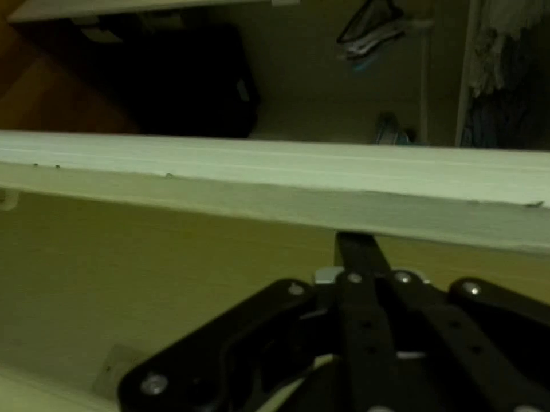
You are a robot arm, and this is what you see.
the point at (286, 82) camera range ... 7.1 feet
depth reading for the point at (382, 109) ... 6.9 feet
the point at (42, 55) distance to camera ... 6.4 feet
camera-to-point at (285, 70) distance ... 6.8 feet
the point at (373, 50) depth (from camera) ... 4.3 feet
more distant: the point at (329, 111) or the point at (440, 119) ... the point at (329, 111)
Distance (the point at (42, 55), the point at (285, 70)) ... 3.7 feet
true distance the point at (329, 111) to the point at (373, 50) ... 2.9 feet
